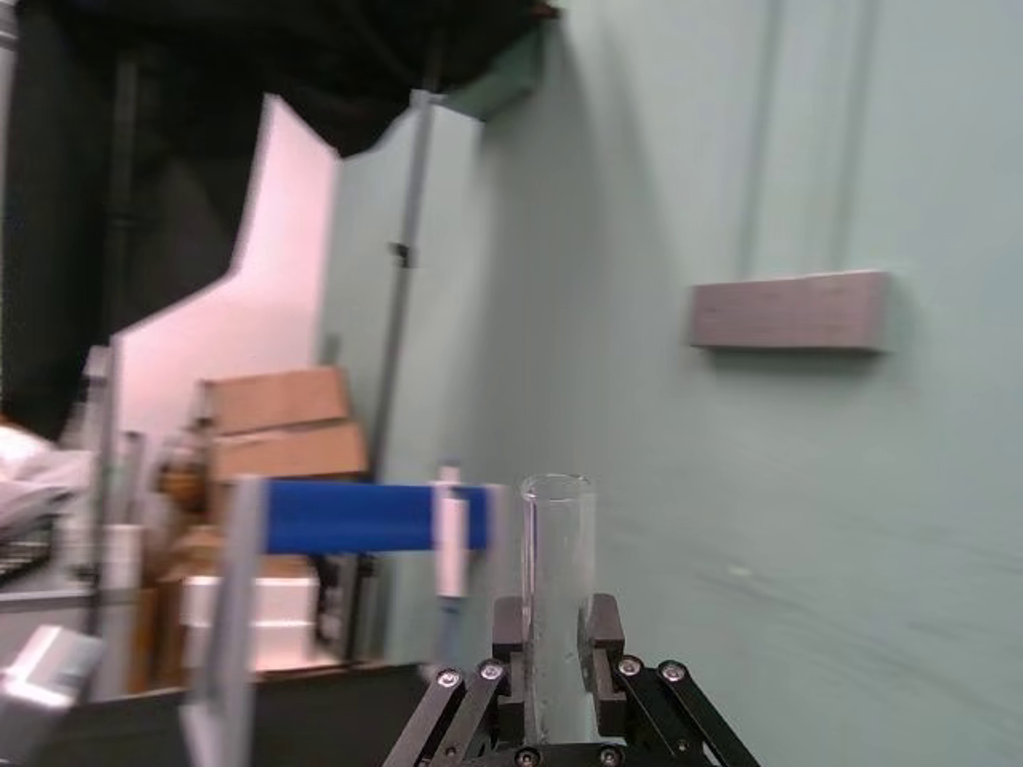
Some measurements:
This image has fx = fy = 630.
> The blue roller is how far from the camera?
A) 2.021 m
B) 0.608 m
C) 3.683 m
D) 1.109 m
B
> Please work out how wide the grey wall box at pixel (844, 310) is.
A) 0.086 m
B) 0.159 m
A
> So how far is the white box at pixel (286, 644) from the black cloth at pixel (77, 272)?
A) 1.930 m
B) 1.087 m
B
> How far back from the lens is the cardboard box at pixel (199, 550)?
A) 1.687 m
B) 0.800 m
A
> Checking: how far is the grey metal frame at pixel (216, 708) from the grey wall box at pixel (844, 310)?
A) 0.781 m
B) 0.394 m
A
